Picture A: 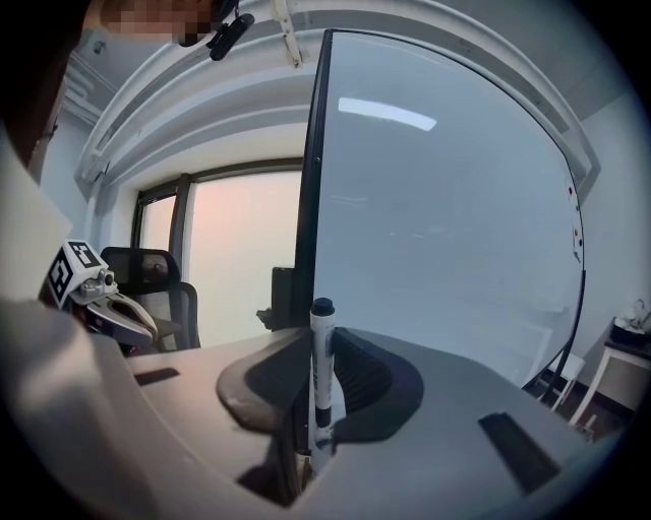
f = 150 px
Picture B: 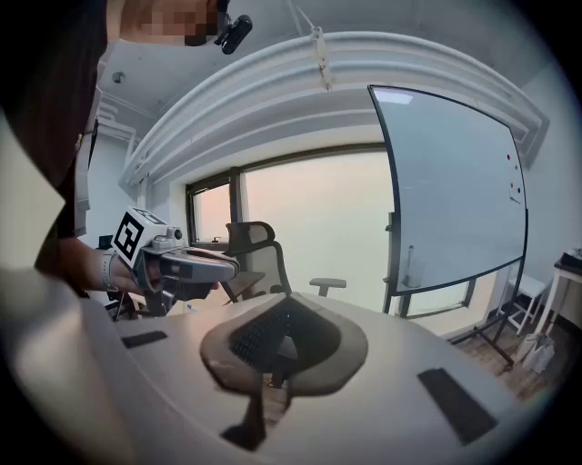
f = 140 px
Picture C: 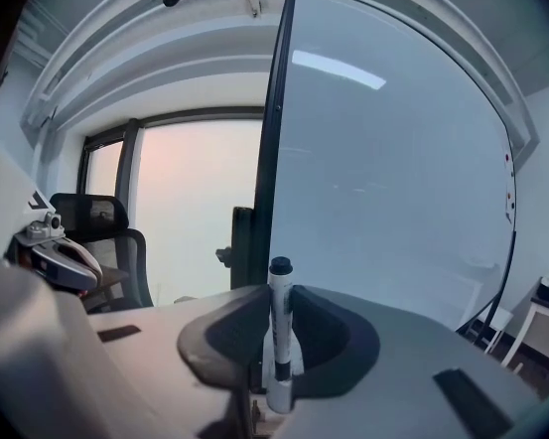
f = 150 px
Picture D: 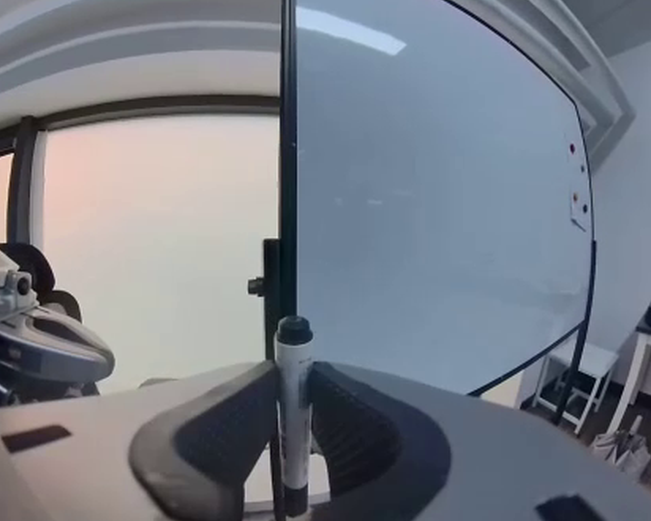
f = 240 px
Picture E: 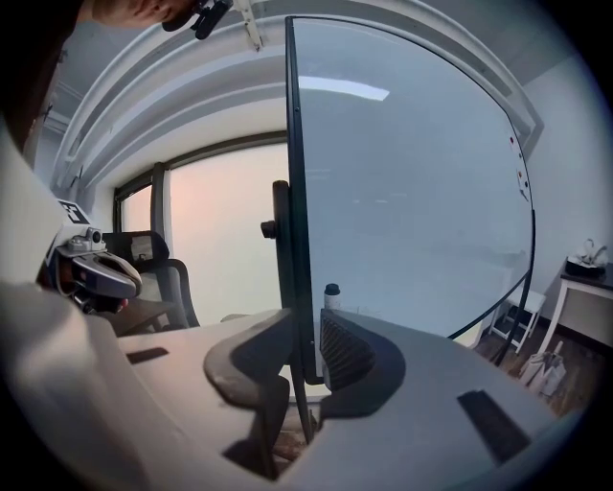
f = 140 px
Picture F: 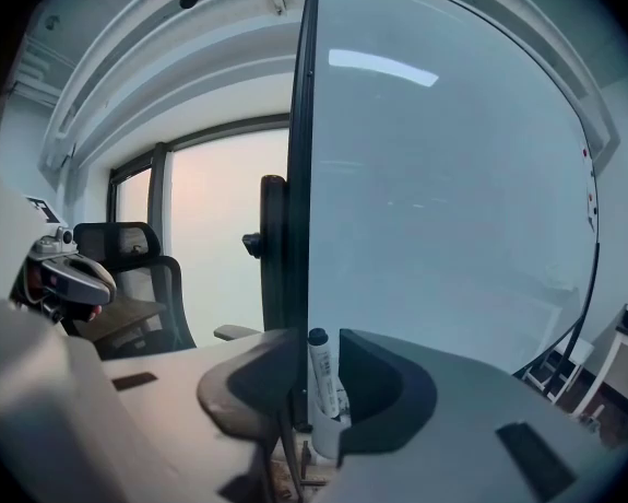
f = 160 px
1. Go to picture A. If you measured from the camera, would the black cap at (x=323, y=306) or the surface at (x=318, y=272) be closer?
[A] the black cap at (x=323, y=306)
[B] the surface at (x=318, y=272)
A
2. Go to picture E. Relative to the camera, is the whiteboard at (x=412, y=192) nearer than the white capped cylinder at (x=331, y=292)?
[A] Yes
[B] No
B
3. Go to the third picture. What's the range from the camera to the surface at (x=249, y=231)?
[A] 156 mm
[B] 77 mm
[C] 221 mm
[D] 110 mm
A
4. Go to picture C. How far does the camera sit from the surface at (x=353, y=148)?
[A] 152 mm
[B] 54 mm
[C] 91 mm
A
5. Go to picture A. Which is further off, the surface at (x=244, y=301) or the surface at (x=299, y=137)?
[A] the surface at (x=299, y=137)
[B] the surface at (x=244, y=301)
B
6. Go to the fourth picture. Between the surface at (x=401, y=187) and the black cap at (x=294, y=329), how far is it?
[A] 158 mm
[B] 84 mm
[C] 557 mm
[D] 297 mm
D
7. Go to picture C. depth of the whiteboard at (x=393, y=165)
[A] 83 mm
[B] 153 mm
B
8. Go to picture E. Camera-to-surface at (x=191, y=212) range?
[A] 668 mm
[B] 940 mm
B
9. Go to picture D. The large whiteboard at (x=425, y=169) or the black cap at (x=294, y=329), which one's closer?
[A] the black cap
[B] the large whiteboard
A
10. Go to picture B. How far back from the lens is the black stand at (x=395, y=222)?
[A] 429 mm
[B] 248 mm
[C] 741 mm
A
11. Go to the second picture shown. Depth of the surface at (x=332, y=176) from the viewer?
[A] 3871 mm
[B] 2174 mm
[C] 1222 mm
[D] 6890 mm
C
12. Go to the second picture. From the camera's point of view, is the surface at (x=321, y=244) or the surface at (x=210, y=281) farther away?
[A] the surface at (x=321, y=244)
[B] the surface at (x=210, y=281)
A
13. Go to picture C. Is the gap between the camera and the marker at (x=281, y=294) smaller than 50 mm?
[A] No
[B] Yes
A
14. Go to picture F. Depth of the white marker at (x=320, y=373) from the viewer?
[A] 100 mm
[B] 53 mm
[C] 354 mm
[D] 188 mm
A
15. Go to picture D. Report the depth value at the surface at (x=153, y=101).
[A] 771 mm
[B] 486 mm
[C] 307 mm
A
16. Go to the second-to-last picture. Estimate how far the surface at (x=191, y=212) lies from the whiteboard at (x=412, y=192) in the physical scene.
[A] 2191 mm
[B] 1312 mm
B
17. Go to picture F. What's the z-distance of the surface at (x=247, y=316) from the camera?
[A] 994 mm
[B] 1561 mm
A
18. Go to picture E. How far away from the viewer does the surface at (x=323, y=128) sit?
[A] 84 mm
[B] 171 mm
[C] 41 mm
B
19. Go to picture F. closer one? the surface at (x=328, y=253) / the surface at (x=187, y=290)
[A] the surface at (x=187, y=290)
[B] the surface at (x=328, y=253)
B
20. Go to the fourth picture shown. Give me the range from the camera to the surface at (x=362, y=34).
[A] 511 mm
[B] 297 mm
B
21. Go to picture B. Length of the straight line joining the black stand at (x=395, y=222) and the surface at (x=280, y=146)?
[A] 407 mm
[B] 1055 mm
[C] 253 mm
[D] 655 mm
B
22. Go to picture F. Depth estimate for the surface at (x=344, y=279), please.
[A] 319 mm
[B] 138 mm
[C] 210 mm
B
